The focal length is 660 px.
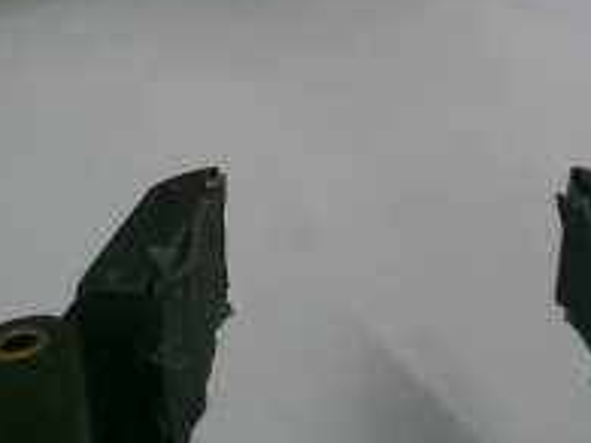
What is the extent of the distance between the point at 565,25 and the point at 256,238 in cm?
14.6

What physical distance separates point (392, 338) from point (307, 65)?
0.112m

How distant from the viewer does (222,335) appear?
0.160m

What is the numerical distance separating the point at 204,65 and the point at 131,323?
17.4 centimetres

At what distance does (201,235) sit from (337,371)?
0.247ft

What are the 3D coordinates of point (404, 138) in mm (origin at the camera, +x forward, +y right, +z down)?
(201, 34, -26)

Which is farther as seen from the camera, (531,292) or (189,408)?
(531,292)

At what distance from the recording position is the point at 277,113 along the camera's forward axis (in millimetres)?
213

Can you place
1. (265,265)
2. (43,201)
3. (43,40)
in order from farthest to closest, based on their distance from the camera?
(43,40)
(43,201)
(265,265)

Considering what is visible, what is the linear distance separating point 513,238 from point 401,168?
0.039m

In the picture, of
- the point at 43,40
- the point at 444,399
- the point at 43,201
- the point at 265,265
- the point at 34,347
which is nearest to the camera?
the point at 34,347

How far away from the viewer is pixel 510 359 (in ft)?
0.490

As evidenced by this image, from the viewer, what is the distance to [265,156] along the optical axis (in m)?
0.200

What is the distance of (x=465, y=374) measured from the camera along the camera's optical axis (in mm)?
148

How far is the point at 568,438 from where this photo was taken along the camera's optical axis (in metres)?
0.137

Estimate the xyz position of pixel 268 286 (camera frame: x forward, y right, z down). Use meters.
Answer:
(0.168, -0.006, 0.016)

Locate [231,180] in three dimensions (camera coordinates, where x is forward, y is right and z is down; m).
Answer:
(0.195, -0.018, -0.012)

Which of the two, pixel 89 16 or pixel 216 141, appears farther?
pixel 89 16

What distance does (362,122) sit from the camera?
20.7cm

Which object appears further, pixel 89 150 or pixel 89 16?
pixel 89 16

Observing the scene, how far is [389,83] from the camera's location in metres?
0.220

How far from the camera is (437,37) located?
9.25 inches

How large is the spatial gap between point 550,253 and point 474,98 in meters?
0.065
